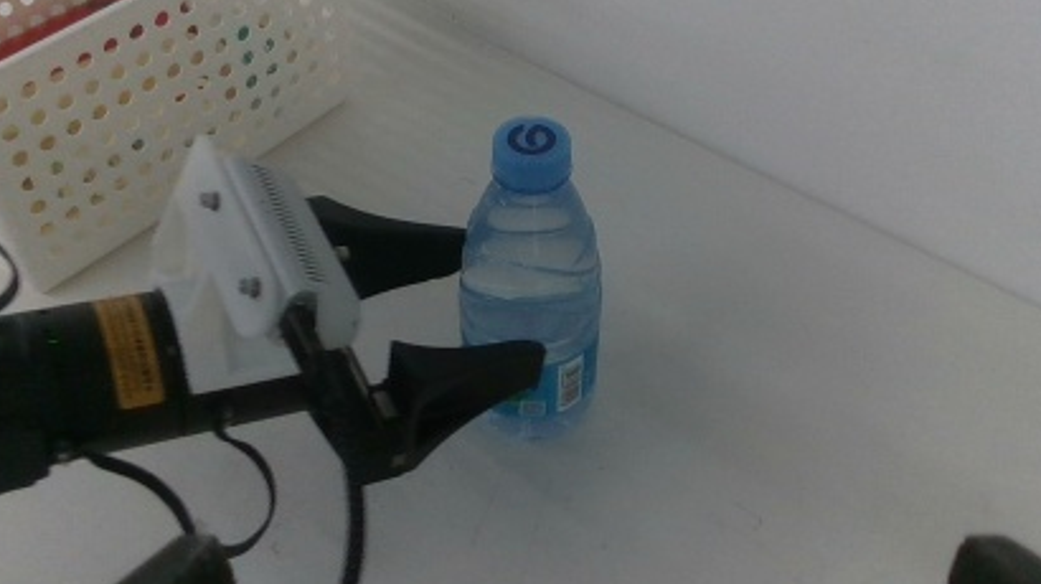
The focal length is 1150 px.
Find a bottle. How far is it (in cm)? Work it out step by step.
Pixel: (534, 278)
Edge pixels: (460, 276), (600, 276)
Apparent size = 600 − 460 = 140 px
True size ≈ 6.0 cm
Distance = focal length × true size ÷ apparent size = 1150 × 6.0 ÷ 140 = 49.3 cm
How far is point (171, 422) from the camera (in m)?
0.41
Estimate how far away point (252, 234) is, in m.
0.36
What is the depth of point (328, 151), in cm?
71.8
